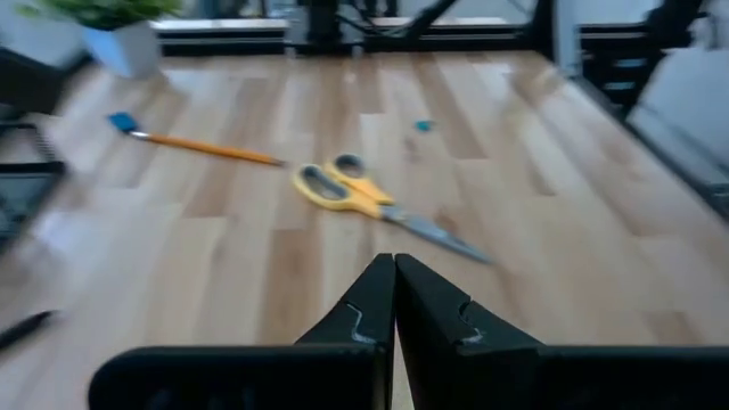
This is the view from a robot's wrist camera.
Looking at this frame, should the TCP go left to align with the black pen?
Yes
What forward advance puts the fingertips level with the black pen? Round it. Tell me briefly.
Approx. 4 inches.
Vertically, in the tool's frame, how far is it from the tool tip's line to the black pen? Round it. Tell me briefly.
Target offset 4 inches down.
